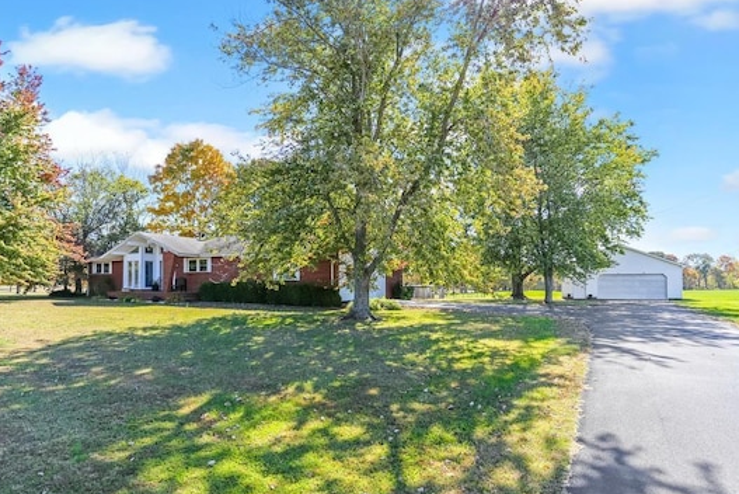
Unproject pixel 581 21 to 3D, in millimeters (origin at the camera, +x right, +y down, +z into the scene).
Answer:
(5742, -6108, 13712)

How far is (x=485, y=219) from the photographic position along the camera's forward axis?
1662cm

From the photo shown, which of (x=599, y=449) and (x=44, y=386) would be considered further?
(x=44, y=386)

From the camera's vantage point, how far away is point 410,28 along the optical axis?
14.8 m

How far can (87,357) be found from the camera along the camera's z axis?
9215mm

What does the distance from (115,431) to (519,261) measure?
2221 centimetres

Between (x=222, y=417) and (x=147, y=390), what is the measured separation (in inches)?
69.1

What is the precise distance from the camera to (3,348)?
9936 millimetres

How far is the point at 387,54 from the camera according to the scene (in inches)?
616

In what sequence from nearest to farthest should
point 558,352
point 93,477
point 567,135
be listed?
point 93,477
point 558,352
point 567,135

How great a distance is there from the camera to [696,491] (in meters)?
3.91

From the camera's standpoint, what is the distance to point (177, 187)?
38852mm

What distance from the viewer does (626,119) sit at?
29839mm

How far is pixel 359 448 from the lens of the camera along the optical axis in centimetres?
476

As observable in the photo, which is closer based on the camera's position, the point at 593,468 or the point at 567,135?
the point at 593,468

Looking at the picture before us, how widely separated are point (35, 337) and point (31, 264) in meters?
15.3

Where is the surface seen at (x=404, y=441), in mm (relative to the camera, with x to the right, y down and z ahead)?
(347, 1928, 4971)

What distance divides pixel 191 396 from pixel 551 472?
14.6 feet

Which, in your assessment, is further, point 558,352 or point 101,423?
point 558,352

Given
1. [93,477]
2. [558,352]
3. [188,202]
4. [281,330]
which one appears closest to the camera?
[93,477]

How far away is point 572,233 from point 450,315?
338 inches

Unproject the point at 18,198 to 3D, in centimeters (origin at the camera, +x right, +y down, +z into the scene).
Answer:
(-1661, -229, 2336)

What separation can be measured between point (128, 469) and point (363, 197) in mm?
9881
